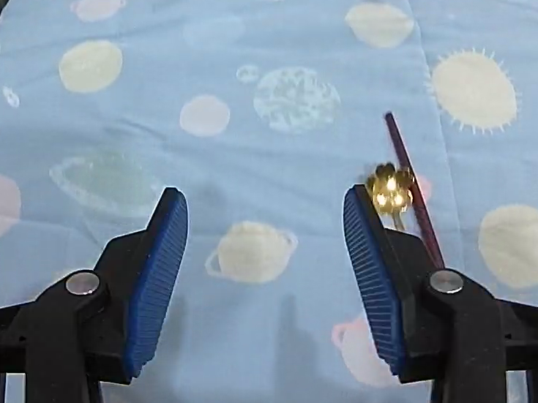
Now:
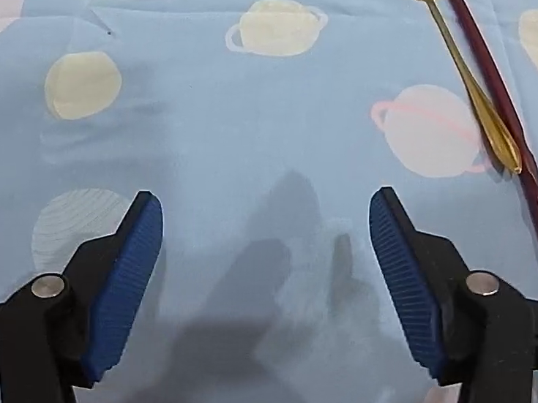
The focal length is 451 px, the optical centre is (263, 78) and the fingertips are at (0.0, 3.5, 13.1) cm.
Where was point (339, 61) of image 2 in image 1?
[306, 284]
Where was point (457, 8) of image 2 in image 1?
[421, 221]
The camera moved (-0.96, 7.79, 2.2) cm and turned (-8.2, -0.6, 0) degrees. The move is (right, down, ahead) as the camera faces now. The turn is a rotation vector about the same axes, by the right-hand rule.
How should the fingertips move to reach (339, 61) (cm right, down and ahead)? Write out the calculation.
In image 1: (306, 284)
Lens distortion: too large to triangulate
Depth by eye: about 19.1 cm
Right of the camera = (x - centre x) * depth / focal length = (339 - 263) * 19.1 / 451 = 3.2 cm
Down from the camera = (y - centre y) * depth / focal length = (61 - 78) * 19.1 / 451 = -0.7 cm
Offset = (right, down, depth) - fingertips = (3.2, -0.7, 19.1) - (0.0, 3.5, 13.1) = (3.2, -4.2, 6.0) cm
If I closed now, would that point be between the fingertips? no
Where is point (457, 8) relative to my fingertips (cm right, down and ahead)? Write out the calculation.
In image 1: (421, 221)
Lens distortion: too large to triangulate
Depth by eye: about 20.5 cm
Right of the camera: about 9.5 cm
Down from the camera: about -3.5 cm
Offset = (right, down, depth) - fingertips = (9.5, -3.5, 20.5) - (0.0, 3.5, 13.1) = (9.5, -7.0, 7.4) cm
If I closed now, would that point be between the fingertips? no
